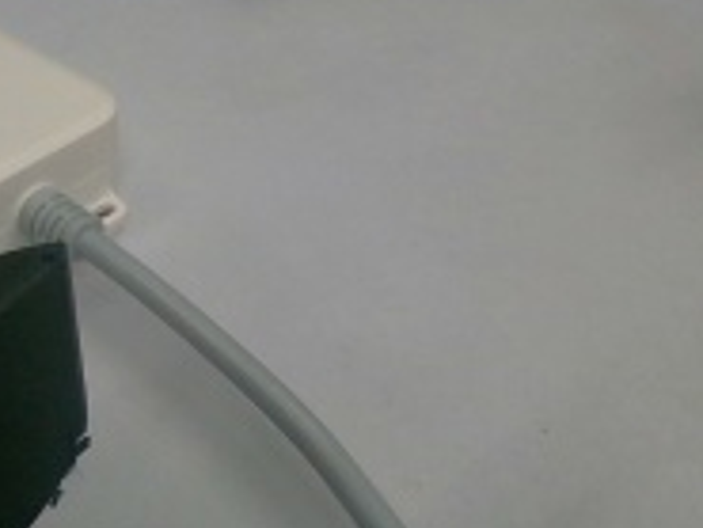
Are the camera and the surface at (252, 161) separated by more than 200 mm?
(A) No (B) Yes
B
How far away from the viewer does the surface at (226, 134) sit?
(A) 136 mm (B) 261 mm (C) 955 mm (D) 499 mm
B
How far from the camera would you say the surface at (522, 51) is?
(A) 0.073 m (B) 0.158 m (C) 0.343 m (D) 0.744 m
C
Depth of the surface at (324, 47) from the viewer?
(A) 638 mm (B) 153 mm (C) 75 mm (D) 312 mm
D
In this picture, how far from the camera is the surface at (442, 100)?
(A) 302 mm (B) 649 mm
A
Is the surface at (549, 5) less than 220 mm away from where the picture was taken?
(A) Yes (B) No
B
